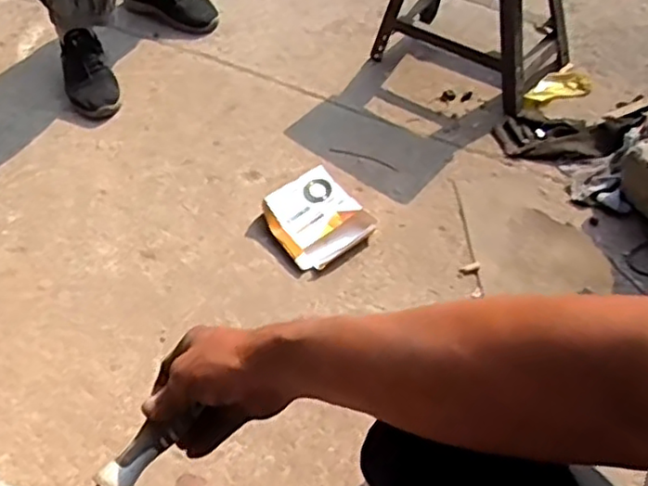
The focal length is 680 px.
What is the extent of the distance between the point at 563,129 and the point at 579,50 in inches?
7.56

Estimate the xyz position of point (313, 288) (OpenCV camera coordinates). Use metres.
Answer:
(-0.015, 0.063, 0.945)

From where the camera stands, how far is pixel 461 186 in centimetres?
102.6

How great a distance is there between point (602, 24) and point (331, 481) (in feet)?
2.958

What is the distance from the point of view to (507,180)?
103.3 cm

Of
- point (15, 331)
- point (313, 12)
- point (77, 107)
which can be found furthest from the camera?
point (313, 12)

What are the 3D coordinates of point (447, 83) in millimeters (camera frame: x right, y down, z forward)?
(213, -277, 1164)

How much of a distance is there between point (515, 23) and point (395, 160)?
0.917ft

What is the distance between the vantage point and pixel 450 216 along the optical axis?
998mm

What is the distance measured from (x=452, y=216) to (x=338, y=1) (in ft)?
1.850

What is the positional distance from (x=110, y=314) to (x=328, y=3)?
75.1 cm

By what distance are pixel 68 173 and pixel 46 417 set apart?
16.68 inches

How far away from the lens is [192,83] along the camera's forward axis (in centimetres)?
122.4

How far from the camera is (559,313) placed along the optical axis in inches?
13.94

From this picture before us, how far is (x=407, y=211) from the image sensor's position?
100.9 centimetres

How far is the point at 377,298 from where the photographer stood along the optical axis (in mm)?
927

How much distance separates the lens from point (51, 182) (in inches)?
42.69

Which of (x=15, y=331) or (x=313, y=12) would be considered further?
(x=313, y=12)

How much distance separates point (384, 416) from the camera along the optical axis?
0.425 meters

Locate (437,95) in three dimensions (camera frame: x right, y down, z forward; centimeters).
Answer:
(19.4, -25.2, 114.8)

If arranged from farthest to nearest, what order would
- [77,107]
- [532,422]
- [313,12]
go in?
[313,12] > [77,107] > [532,422]

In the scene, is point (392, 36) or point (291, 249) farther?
point (392, 36)

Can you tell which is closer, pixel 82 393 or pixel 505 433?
pixel 505 433
